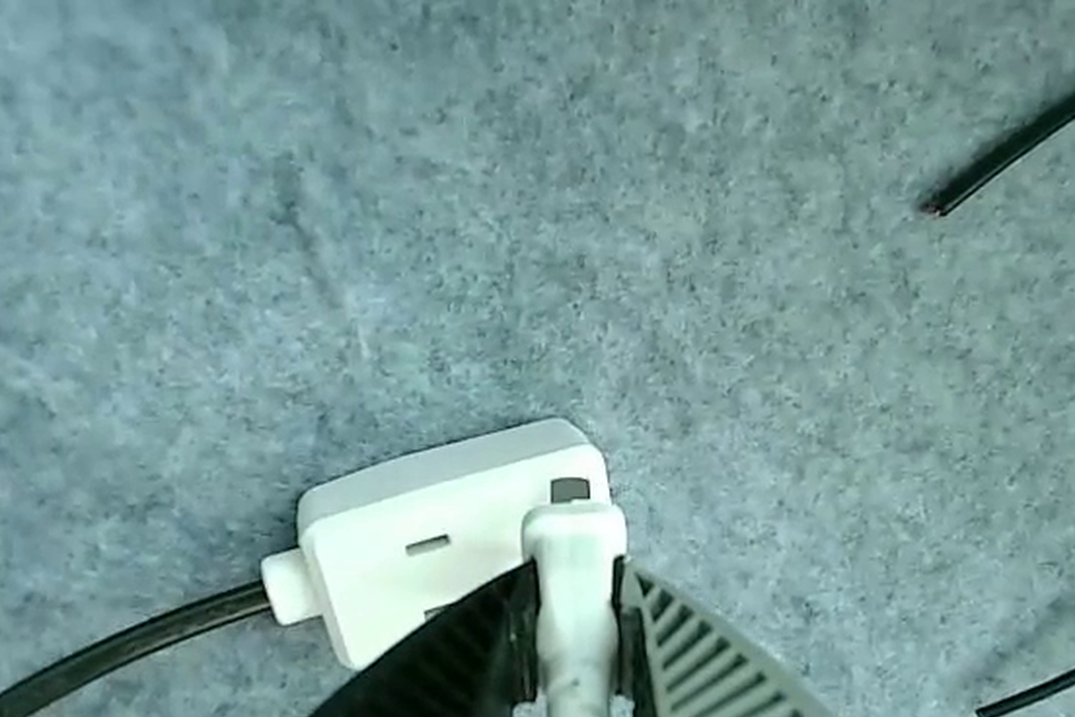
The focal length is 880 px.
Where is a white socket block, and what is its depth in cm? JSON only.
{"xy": [413, 530], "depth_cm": 14.1}
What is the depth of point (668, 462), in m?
0.168
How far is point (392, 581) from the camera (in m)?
0.143
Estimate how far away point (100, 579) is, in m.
0.141
